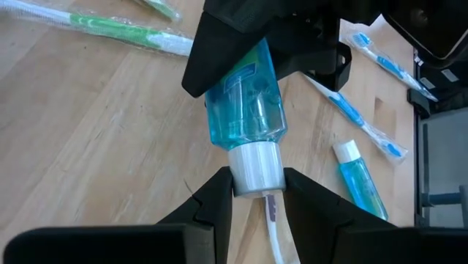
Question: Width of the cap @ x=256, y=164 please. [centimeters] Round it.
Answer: 2 cm

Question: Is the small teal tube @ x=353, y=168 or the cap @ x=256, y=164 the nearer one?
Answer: the cap

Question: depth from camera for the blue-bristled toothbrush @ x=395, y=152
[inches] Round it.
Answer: 11 in

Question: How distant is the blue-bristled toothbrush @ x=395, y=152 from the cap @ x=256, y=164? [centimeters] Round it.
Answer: 27 cm

